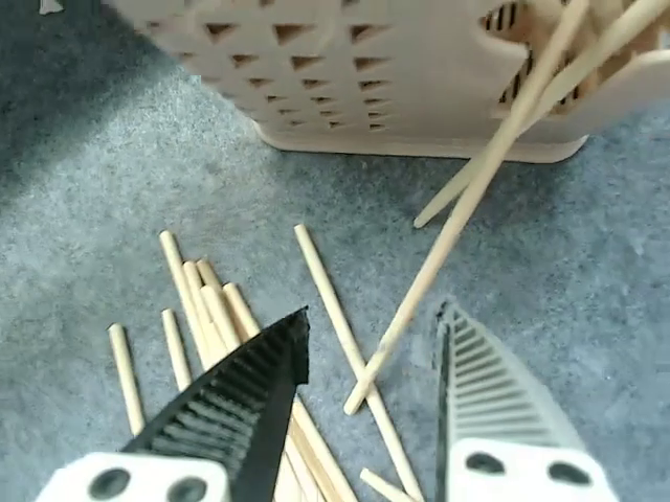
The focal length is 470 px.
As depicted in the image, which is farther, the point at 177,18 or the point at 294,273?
the point at 294,273

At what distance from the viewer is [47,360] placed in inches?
9.00

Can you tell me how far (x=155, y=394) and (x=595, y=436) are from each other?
192 millimetres

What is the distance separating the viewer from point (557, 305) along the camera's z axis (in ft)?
0.64

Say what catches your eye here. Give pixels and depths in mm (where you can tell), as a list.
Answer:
- basket (367,72): 121 mm
- leaning chopstick (465,208)

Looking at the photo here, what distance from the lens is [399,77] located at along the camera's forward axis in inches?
4.87

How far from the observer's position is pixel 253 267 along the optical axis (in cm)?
21.4

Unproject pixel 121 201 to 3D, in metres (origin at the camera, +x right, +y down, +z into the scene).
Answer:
(-0.101, -0.023, 0.224)

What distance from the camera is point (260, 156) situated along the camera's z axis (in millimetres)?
214

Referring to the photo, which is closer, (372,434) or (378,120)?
(378,120)

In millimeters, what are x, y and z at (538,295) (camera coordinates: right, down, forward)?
(85, 19, 197)

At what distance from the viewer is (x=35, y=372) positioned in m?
0.23

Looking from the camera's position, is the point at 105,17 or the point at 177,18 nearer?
the point at 177,18

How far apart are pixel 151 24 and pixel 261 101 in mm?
52

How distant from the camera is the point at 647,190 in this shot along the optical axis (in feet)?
0.63

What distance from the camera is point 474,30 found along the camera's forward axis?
3.78 inches

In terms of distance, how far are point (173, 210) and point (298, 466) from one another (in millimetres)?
129

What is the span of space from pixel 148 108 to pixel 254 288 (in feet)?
0.32
